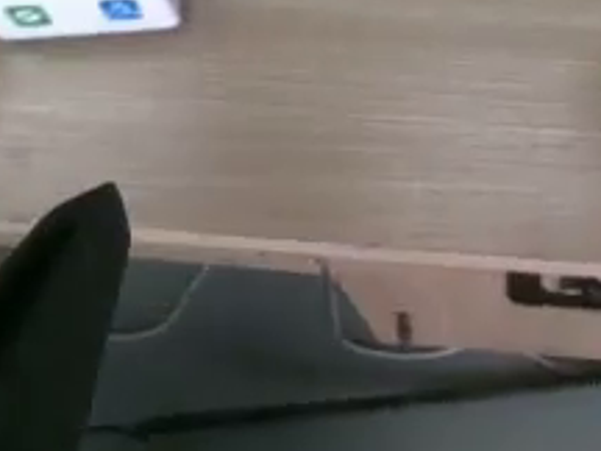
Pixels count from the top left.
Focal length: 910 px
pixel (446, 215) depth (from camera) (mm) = 428
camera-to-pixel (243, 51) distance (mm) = 462
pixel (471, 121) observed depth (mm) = 438
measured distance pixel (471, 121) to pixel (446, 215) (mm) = 49
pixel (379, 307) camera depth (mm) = 728
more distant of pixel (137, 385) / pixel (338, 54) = pixel (137, 385)
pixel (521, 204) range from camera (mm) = 424
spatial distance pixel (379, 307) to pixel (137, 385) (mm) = 517
